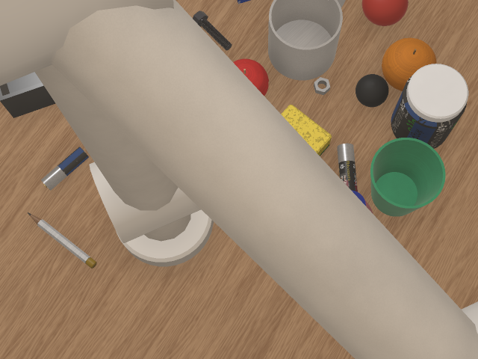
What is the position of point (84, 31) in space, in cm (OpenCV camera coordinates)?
(-7.5, -7.2, 37.0)

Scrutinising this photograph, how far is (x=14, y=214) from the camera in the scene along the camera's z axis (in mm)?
969

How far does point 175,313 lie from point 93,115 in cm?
46.8

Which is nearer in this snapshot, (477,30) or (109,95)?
(109,95)

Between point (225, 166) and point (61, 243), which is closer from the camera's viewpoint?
point (225, 166)

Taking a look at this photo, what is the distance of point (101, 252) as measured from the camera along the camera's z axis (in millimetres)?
951

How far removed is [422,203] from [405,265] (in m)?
0.434

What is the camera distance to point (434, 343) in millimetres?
456

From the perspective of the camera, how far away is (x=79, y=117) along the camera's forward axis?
1.684 ft

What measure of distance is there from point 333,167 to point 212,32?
0.246m

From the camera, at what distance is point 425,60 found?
3.129ft

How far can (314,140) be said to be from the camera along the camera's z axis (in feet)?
3.135

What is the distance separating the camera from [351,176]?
95.2cm

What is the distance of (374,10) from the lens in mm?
996

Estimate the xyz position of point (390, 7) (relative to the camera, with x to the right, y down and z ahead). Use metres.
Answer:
(0.198, -0.224, 0.989)

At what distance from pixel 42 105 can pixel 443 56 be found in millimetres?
539

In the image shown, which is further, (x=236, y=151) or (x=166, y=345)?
(x=166, y=345)
